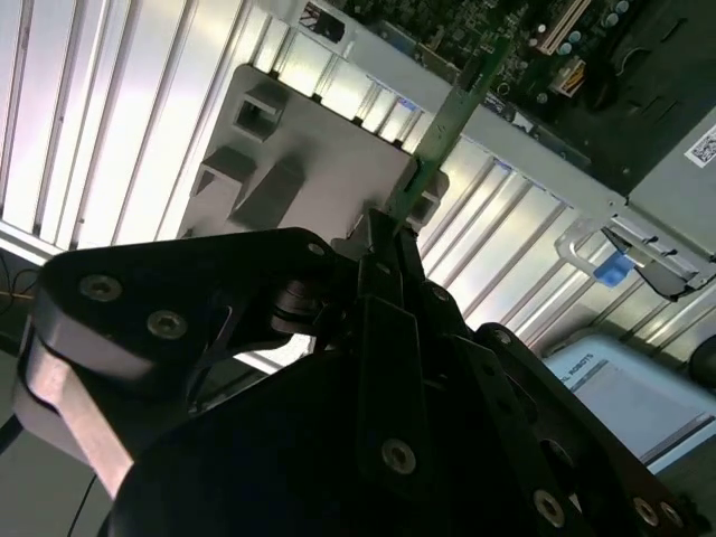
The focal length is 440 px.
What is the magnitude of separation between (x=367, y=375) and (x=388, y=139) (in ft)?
1.104

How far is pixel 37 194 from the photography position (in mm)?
443

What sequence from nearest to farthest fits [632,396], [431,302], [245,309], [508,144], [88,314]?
[88,314], [245,309], [431,302], [508,144], [632,396]

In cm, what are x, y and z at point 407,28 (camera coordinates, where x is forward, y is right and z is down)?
(32.7, 3.8, -17.6)

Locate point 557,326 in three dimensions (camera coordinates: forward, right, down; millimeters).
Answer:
(470, 215, 64)

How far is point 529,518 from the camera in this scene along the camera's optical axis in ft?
0.201

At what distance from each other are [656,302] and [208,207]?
18.03 inches

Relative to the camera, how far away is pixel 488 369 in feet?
0.302

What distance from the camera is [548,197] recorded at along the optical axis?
40.1cm

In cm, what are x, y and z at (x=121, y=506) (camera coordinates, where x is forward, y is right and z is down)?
(5.0, -2.7, 2.7)

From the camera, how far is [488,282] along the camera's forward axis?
451 mm

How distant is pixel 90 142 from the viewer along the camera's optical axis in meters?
0.411

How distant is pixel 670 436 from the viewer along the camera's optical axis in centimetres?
51.2

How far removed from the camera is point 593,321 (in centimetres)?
46.5

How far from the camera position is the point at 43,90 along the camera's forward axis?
389mm

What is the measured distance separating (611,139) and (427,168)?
0.167m

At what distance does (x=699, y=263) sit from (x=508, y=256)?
0.660 feet

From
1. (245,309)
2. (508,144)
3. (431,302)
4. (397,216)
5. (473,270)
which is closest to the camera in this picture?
(245,309)

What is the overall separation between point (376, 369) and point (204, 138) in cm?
37.6

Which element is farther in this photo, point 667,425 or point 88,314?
point 667,425

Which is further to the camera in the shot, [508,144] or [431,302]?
[508,144]

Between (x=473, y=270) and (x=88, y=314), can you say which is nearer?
(x=88, y=314)

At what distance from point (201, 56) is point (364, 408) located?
37.7 centimetres
